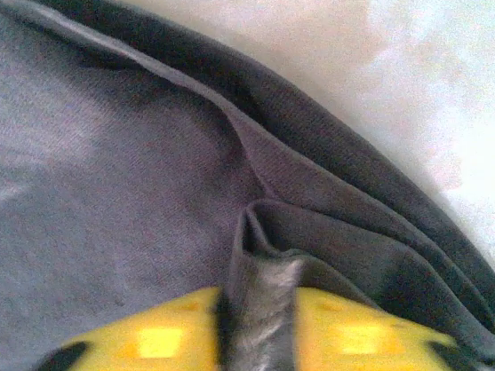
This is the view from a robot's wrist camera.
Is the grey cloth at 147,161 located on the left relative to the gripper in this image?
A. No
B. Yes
B
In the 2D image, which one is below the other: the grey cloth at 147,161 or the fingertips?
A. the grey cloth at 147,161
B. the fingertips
B
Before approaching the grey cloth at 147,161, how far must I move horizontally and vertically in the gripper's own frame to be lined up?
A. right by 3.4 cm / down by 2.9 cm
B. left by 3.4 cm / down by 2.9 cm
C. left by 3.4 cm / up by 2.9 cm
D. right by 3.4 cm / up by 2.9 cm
C
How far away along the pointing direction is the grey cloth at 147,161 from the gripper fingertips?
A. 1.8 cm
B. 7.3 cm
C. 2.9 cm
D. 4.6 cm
C
